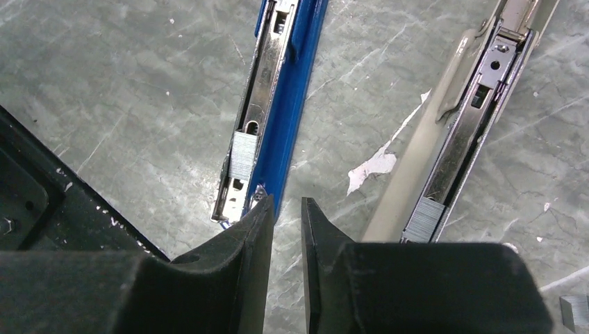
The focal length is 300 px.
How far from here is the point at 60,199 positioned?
0.196 m

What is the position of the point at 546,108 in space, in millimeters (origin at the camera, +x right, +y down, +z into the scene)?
(129, -30, 155)

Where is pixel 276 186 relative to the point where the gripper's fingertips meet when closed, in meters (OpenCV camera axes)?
(-0.008, -0.007, 0.023)

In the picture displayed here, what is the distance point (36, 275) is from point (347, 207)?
150mm

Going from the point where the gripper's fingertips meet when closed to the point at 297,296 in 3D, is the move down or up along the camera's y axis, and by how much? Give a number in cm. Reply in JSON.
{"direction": "down", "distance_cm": 5.8}

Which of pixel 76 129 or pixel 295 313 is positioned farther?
pixel 76 129

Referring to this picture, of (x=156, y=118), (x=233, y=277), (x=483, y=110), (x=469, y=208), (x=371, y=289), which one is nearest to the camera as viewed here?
(x=371, y=289)

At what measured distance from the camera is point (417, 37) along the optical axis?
0.539 ft

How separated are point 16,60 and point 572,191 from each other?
0.348 m

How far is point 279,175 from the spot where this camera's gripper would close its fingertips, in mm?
27

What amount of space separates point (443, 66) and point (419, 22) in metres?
0.028

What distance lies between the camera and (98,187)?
19.5 cm

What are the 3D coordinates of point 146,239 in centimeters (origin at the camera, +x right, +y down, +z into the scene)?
(-9.7, 4.7, 19.0)

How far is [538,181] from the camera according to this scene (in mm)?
156

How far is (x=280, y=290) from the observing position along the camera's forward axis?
0.178m

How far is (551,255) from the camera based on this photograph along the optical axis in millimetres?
156

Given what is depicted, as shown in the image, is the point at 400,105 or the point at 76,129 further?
the point at 76,129

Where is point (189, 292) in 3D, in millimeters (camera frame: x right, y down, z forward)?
(-18, 20, 47)

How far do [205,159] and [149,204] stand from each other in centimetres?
4.8

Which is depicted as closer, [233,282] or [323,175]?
[233,282]

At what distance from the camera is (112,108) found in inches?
7.58

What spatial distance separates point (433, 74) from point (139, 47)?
0.178m

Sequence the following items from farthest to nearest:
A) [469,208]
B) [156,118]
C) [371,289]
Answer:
[156,118] → [469,208] → [371,289]

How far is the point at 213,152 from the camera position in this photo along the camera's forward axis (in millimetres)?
183

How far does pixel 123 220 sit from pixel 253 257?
0.451 feet

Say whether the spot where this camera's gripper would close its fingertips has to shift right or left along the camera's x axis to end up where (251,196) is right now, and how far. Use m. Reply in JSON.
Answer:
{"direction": "left", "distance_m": 0.019}

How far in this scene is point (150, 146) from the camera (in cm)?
18.9
